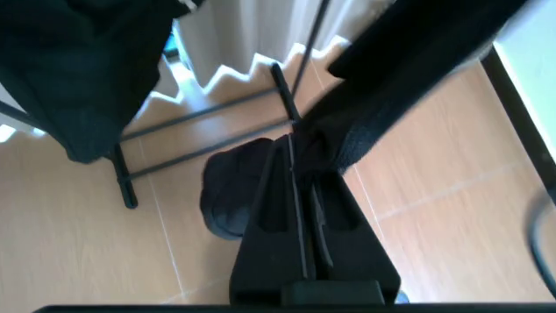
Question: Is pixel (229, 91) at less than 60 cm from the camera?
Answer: No

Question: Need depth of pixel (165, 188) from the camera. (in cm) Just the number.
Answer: 116.1

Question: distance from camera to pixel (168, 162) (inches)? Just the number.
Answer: 46.5

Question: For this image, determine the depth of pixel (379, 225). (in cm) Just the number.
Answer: 121.6

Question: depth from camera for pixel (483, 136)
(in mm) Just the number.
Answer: 1365

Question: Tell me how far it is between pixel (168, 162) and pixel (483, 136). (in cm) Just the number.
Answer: 143.8

